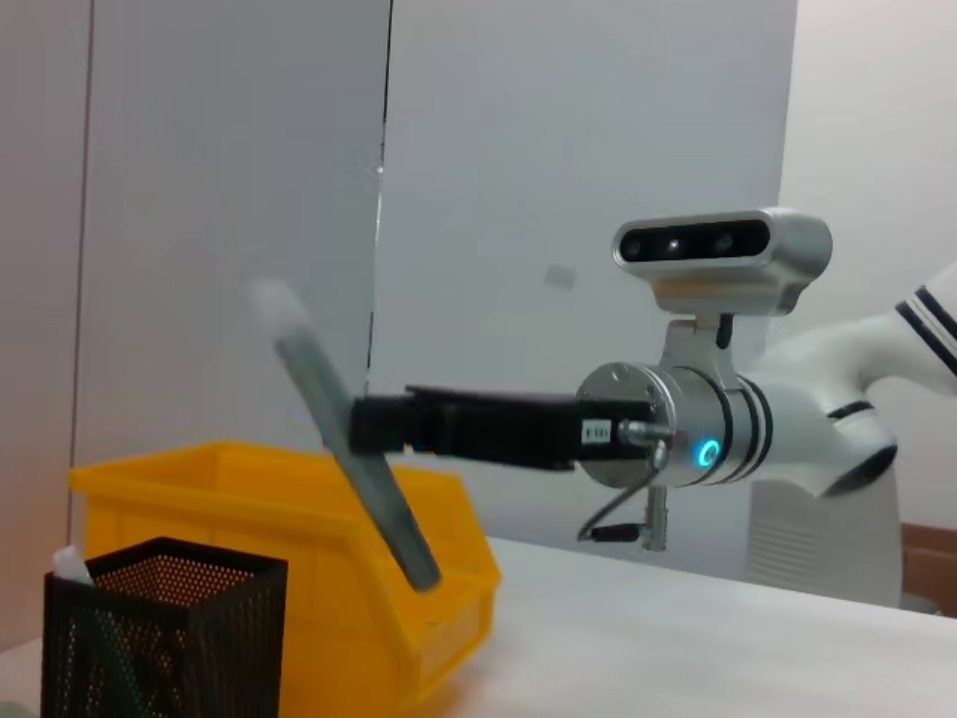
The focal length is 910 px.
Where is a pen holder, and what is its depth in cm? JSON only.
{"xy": [174, 636], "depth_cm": 35.2}
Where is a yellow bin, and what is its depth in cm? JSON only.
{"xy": [374, 643], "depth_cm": 46.1}
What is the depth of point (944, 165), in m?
2.365
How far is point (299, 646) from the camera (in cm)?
47.8
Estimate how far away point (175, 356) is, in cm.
68.4
